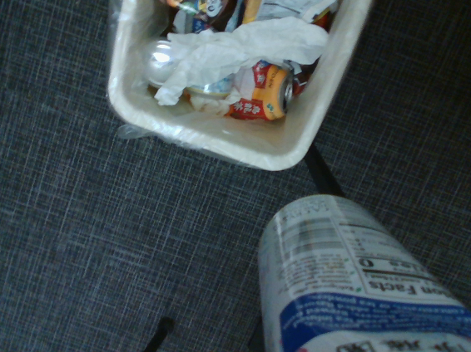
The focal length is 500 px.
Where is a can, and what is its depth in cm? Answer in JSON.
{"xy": [264, 85], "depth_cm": 58.4}
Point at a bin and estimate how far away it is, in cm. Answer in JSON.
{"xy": [271, 146], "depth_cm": 53.2}
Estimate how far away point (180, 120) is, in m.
0.515
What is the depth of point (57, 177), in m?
0.884
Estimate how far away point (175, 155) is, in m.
0.869
